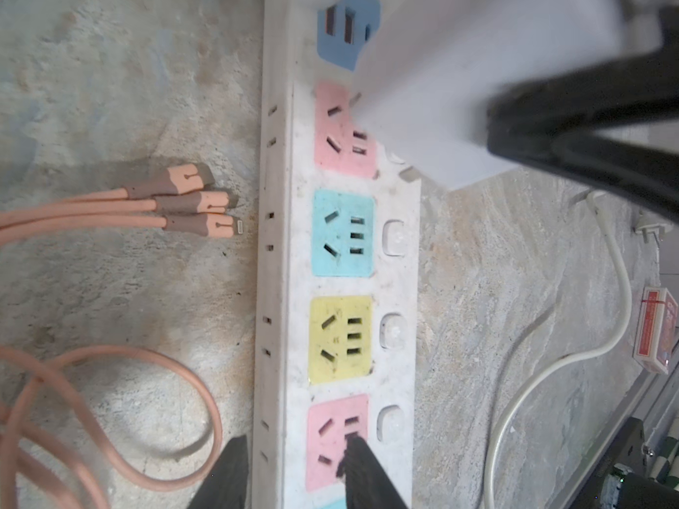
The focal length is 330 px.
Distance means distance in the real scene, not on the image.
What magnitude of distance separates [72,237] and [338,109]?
11.6cm

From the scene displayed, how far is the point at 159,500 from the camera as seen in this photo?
125 mm

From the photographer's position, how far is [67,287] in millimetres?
107

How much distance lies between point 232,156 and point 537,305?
0.956ft

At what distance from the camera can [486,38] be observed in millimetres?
68

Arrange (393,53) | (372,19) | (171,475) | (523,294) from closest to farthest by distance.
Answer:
(393,53) < (171,475) < (372,19) < (523,294)

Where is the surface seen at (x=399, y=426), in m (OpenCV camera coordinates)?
(0.028, 0.079, 0.165)

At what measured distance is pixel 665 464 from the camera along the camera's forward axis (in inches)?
18.74

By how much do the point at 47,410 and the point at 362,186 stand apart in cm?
14.8

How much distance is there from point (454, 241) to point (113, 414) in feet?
0.720

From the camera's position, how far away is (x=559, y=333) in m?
0.341

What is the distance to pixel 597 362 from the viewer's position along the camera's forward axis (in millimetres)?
395

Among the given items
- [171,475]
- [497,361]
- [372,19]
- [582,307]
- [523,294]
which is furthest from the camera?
[582,307]

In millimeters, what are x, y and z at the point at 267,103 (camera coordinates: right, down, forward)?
(-33, -63, 145)

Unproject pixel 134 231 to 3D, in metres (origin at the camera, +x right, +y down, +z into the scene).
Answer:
(-0.082, -0.008, 0.121)

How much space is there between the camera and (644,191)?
0.085m

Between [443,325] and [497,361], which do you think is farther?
[497,361]

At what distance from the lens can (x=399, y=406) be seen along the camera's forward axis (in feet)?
0.550

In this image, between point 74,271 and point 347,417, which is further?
point 347,417

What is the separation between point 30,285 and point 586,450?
49.5 centimetres

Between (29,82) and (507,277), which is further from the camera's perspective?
(507,277)

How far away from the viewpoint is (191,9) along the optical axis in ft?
0.443

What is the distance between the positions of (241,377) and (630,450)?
1.591 feet
